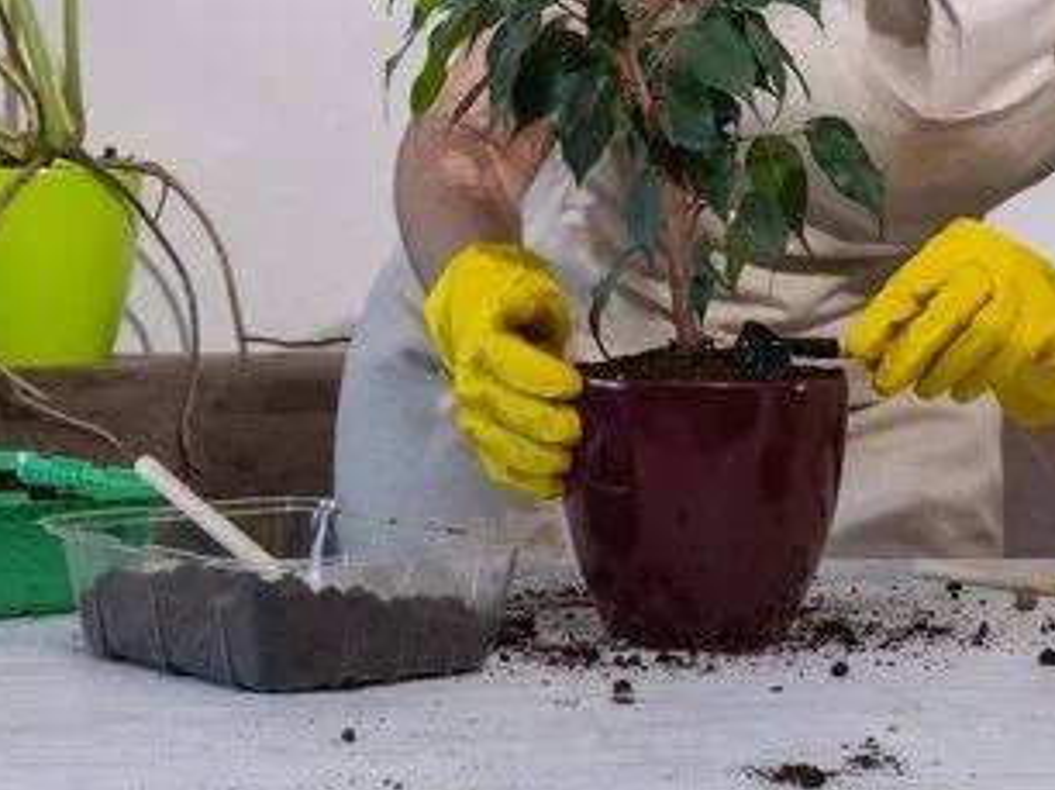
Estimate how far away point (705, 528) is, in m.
1.389
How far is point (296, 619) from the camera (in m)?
1.323
